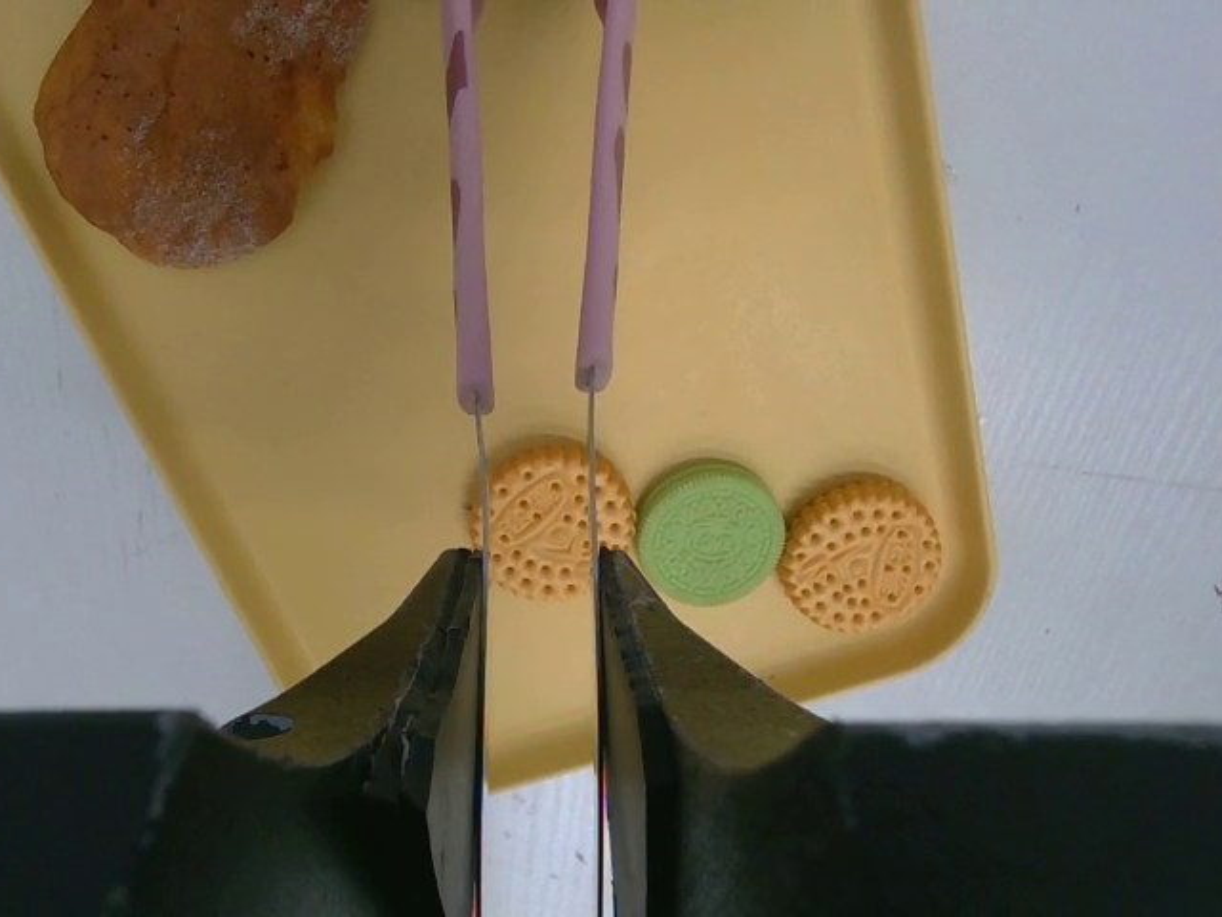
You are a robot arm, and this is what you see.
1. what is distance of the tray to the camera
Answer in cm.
Approx. 23.7 cm
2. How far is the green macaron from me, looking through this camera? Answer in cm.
Approx. 24.7 cm
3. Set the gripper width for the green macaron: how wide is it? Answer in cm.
Approx. 4.4 cm
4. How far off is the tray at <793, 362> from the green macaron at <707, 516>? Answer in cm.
Approx. 5.1 cm
